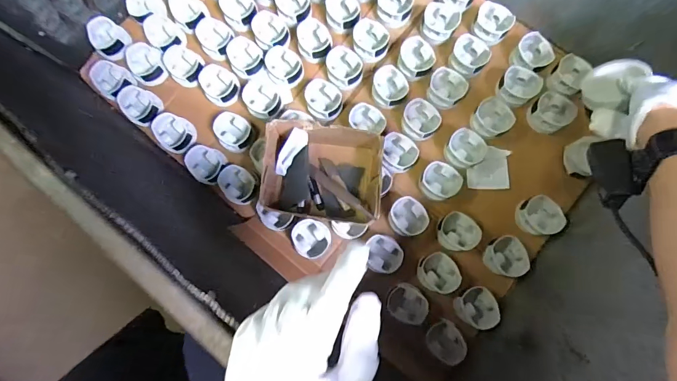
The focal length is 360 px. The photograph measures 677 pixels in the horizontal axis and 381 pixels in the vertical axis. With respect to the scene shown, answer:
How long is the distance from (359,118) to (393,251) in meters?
0.29

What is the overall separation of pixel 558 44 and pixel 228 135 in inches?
28.59

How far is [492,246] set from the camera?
68.8 centimetres

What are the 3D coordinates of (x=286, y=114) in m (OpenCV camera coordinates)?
(-0.108, -0.158, 0.748)

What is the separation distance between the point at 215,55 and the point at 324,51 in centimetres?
24.1

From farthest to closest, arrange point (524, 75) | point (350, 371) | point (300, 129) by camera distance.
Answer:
point (524, 75), point (300, 129), point (350, 371)

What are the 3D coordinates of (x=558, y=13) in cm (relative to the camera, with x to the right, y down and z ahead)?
(44.2, -35.5, 72.4)

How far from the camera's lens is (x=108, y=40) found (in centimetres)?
79.5

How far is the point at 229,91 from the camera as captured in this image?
77.4 cm

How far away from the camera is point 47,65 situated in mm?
693

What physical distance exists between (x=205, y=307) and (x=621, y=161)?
0.42m

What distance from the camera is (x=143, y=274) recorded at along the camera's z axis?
0.30 m

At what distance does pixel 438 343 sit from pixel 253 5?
0.80 meters

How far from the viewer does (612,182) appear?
0.37 m

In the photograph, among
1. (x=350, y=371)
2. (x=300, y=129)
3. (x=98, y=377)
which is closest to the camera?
(x=350, y=371)

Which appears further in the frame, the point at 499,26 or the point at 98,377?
the point at 499,26

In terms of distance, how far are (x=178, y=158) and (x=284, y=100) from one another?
0.26 metres

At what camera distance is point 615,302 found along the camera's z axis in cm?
47.9

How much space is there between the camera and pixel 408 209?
0.71m

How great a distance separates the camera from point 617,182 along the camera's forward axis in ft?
1.20

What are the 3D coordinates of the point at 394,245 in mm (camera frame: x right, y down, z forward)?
(109, 107, 705)

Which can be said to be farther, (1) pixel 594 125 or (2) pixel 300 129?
(2) pixel 300 129

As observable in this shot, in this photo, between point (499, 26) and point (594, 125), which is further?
point (499, 26)
